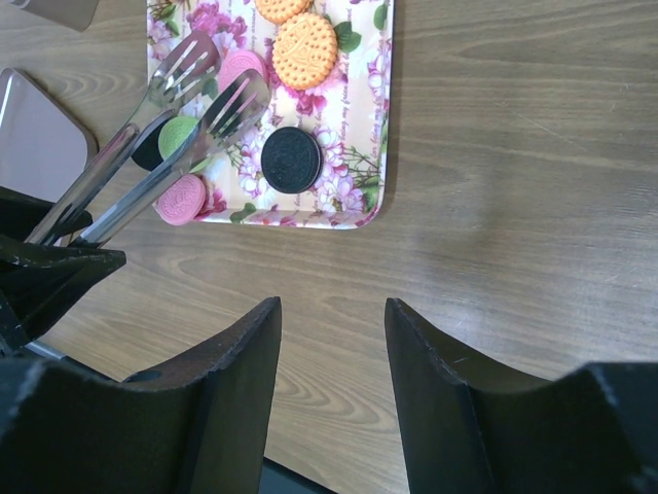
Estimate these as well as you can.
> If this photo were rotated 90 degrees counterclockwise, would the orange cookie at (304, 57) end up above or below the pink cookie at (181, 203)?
above
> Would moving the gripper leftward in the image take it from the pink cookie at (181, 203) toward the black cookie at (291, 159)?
no
